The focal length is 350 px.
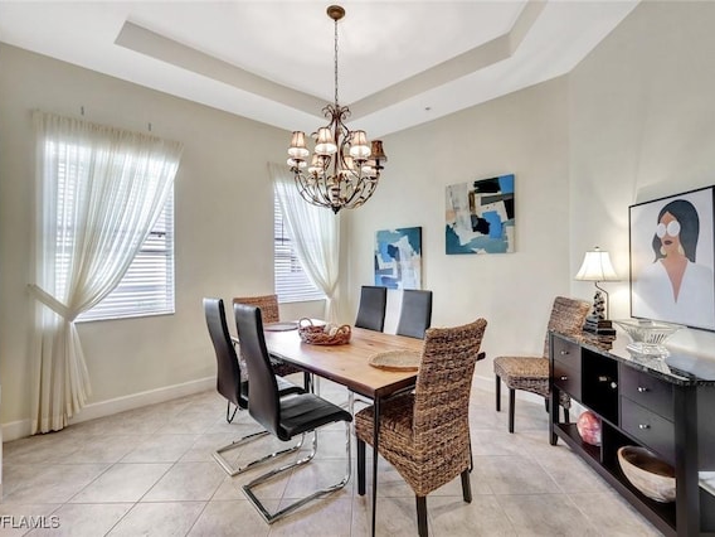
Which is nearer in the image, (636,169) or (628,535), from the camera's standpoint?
(628,535)

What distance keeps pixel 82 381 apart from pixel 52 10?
2734 millimetres

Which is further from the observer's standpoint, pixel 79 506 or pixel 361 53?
pixel 361 53

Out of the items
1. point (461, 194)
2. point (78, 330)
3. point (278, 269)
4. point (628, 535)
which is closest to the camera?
point (628, 535)

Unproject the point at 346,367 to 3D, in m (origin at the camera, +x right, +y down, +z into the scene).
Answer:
(-0.06, 0.56, 2.02)

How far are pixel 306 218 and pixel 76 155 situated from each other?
7.71ft

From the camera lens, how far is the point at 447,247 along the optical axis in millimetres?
3986

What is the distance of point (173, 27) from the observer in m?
2.86

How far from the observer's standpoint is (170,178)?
3513mm

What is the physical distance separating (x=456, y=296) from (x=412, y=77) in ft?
7.75

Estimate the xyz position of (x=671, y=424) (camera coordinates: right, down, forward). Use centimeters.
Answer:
(144, 71, 154)

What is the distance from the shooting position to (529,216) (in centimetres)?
335

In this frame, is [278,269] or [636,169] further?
[278,269]

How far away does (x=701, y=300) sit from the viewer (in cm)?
188

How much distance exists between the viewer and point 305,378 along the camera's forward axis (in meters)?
3.33

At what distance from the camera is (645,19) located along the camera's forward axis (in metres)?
2.29

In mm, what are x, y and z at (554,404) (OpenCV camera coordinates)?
(1483, 1014, 2574)

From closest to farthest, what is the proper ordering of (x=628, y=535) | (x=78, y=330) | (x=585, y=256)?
(x=628, y=535), (x=585, y=256), (x=78, y=330)

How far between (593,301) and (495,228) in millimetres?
1173

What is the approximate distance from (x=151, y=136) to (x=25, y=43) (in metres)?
0.97

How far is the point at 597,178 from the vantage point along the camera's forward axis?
2780 mm

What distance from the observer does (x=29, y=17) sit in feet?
8.32

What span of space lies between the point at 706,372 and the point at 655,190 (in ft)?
4.14
